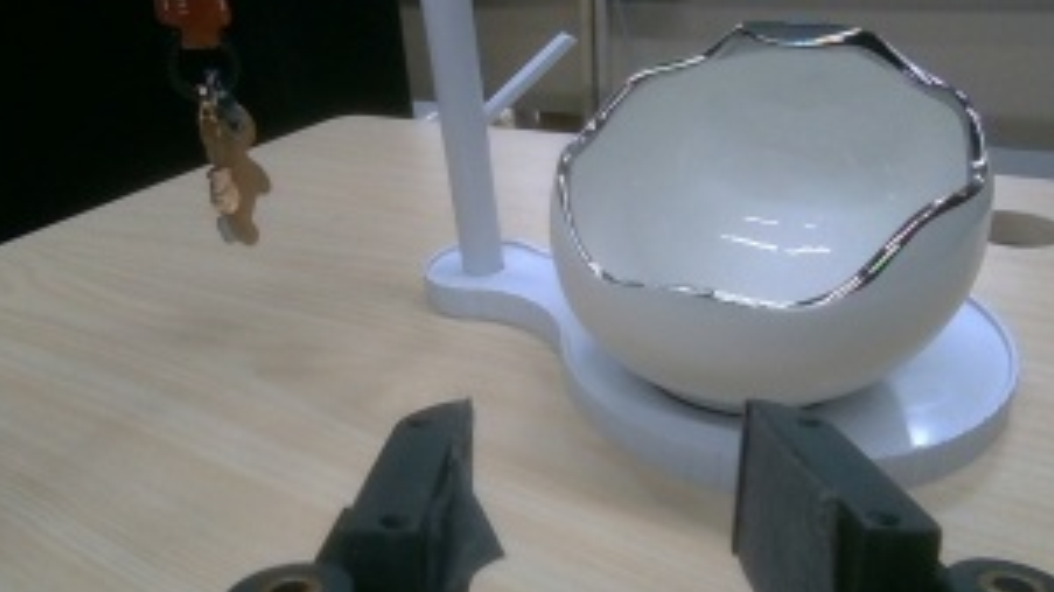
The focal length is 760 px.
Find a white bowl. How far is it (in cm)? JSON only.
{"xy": [772, 187], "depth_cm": 28.5}
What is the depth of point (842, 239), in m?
0.27
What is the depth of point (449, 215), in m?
0.46
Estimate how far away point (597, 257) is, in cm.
26.6
